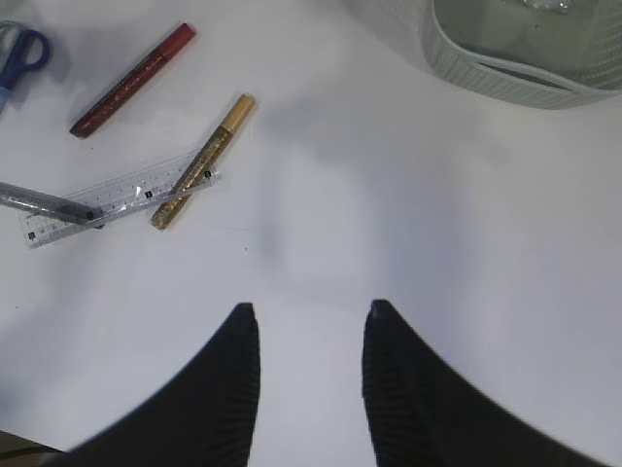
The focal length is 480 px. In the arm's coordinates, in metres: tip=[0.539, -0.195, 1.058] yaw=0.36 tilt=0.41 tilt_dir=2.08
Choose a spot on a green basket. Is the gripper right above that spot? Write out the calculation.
Green basket: at (505, 69)
Where the gripper would land: (324, 240)
Offset right in the picture ≈ 0.119 m
Offset up in the picture ≈ 0.114 m
Picture right, in the arm's axes = (cos(yaw), sin(yaw)) = (cos(0.36), sin(0.36)) = (0.936, 0.352)
Picture up, in the arm's axes = (-sin(yaw), cos(yaw)) = (-0.352, 0.936)
Move = offset right · picture right + offset up · picture up = 0.119 · (0.936, 0.352) + 0.114 · (-0.352, 0.936) = (0.071, 0.149) m
Target = tip + move = (0.539, -0.195) + (0.071, 0.149) = (0.610, -0.046) m
Length of the move = √(0.071² + 0.149²) = 0.165 m
Lined up (within 0.02 m)? 0.165 ≥ 0.02, so no
